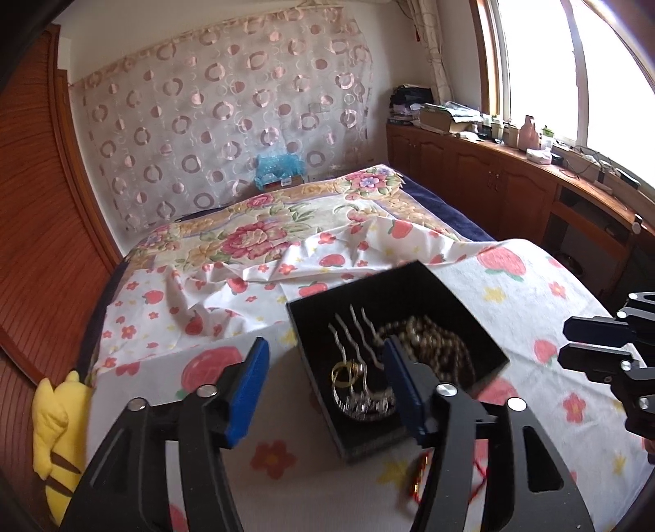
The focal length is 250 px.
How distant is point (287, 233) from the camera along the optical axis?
0.959 m

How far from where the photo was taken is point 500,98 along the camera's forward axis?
1.140 meters

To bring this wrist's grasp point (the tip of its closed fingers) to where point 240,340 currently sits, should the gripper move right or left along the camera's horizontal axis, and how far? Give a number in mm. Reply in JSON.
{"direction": "left", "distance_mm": 90}

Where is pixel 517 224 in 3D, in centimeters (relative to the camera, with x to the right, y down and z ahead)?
(103.4, -28.9, 105.7)

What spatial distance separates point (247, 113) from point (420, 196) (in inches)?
53.89

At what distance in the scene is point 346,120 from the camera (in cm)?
170.4

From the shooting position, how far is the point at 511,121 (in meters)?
1.132

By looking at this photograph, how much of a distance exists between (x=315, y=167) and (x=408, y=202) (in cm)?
110.0

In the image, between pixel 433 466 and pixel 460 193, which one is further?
pixel 460 193

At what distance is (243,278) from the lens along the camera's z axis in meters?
0.754

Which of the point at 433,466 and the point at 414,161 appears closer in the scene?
the point at 433,466

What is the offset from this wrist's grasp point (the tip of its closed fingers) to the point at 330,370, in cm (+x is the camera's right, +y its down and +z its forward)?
(0.3, 4.2, 7.1)

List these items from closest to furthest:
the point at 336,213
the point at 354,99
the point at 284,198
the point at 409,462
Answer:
the point at 409,462, the point at 336,213, the point at 284,198, the point at 354,99

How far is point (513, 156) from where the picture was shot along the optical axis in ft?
3.015

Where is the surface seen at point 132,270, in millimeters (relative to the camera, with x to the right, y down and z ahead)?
(-808, -32, 814)

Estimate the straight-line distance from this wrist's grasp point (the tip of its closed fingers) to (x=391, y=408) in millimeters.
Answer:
84

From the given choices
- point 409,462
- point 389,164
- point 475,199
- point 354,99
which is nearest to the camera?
point 409,462

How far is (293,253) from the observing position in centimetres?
81.7

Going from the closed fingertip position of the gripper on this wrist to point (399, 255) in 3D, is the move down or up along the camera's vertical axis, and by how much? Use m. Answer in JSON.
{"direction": "up", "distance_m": 0.102}

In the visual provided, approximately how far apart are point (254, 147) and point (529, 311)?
1.940 metres

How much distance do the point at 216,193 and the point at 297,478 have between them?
1.982m

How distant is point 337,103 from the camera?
1600 mm

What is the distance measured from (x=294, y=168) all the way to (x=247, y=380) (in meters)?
1.906

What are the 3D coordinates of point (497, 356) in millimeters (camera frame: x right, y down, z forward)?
(121, 56, 143)

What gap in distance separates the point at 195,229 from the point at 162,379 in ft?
3.415

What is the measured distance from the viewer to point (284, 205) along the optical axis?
3.759 feet

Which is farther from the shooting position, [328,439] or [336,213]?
[336,213]
